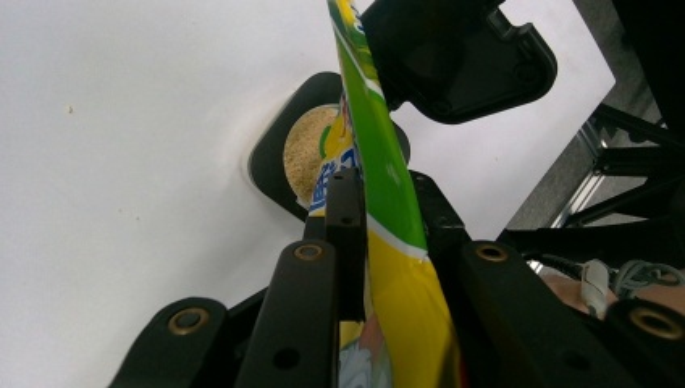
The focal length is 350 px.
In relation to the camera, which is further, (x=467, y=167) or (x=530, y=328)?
(x=467, y=167)

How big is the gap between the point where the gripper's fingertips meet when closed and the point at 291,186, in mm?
76

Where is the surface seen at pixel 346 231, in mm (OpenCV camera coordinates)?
(1, 9, 84)

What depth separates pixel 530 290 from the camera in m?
0.063

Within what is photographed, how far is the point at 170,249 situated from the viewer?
23.6cm

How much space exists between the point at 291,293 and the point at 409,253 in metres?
0.026

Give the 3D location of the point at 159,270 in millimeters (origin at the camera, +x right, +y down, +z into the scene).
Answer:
(-123, 52, 235)

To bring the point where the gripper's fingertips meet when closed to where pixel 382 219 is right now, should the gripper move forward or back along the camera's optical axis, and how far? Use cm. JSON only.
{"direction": "back", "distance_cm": 3.2}

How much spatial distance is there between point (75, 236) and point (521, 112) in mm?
369

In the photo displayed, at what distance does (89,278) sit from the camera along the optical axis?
221 millimetres

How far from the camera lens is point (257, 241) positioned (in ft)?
0.842

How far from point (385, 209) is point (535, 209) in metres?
1.388

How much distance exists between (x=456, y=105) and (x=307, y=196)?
0.087 metres

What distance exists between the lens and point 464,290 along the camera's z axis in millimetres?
74

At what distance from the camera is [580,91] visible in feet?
1.165

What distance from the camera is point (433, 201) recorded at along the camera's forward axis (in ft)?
0.315

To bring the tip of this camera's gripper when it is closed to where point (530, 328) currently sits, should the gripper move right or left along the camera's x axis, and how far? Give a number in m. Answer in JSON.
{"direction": "right", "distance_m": 0.020}

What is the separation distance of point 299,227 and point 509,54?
182 millimetres

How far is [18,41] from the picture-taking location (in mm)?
199

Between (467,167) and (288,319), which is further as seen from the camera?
(467,167)

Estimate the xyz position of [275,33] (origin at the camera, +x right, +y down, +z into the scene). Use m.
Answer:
(-0.048, -0.114, 0.248)

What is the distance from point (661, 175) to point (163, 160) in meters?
1.507

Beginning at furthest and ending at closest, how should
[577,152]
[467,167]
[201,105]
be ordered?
[577,152] > [467,167] > [201,105]

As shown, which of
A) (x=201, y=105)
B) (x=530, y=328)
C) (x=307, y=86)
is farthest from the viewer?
(x=201, y=105)

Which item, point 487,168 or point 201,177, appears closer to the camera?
point 201,177

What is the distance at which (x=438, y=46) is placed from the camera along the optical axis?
14.9 cm

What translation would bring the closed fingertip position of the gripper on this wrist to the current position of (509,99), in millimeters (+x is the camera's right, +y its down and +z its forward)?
(63, -43, 40)
